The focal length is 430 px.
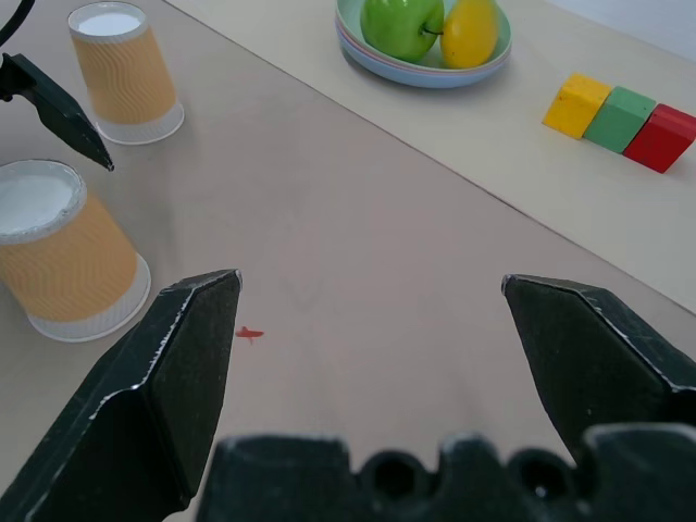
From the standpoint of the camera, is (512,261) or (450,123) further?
(450,123)

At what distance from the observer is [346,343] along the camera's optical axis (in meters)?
0.268

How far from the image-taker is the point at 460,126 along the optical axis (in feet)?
1.357

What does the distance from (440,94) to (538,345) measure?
40.7cm

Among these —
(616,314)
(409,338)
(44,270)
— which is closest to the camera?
(616,314)

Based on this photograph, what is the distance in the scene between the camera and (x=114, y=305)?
25.5 cm

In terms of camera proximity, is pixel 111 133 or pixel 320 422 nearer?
pixel 320 422

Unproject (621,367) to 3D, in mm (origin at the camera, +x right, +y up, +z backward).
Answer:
(42, -17, -65)

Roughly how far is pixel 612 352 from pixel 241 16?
1.824ft

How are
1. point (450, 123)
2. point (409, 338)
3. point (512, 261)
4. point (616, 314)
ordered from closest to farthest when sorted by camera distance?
point (616, 314)
point (409, 338)
point (512, 261)
point (450, 123)

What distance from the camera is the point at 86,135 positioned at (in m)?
0.235

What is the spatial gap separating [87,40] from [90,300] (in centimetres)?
18.9

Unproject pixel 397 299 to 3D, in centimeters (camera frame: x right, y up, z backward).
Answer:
(3.7, -2.8, -29.1)

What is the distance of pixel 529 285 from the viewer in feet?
0.299

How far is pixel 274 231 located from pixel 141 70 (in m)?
0.157

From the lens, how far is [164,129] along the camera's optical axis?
0.363m

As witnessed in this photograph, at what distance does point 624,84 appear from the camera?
0.490 meters

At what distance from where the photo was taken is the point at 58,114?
0.234 m

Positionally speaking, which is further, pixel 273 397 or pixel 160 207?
pixel 160 207

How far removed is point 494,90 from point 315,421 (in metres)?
0.388

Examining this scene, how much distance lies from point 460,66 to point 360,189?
0.583ft

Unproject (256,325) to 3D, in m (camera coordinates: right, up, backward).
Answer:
(-0.053, -0.042, -0.268)

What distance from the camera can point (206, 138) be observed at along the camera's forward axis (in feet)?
1.220
